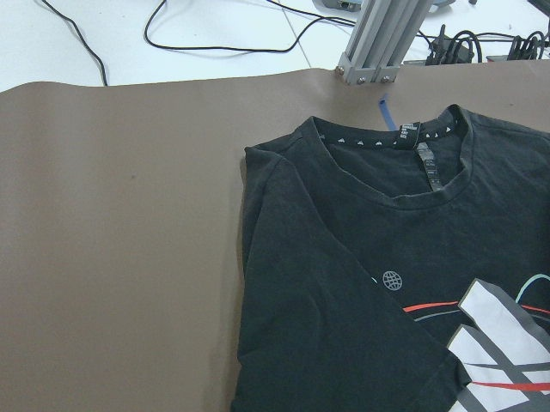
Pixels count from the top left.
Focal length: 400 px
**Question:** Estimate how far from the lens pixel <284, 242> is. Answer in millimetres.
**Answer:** approximately 322 millimetres

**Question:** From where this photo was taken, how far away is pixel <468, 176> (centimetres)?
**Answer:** approximately 41.6 centimetres

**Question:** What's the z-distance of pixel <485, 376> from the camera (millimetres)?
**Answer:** approximately 311 millimetres

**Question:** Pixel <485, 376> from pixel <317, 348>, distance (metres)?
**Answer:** approximately 0.136 metres

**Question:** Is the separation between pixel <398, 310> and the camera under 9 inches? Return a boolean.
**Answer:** false

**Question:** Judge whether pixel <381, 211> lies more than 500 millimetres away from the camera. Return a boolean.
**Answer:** false

